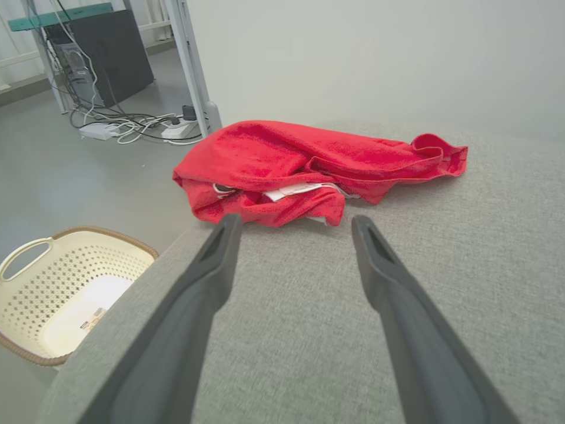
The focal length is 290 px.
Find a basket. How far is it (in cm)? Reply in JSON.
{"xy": [54, 289], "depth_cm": 60.2}
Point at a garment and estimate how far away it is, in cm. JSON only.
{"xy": [309, 168], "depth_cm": 25.7}
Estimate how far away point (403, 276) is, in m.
0.076
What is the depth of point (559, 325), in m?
0.161
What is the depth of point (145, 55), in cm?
202.5
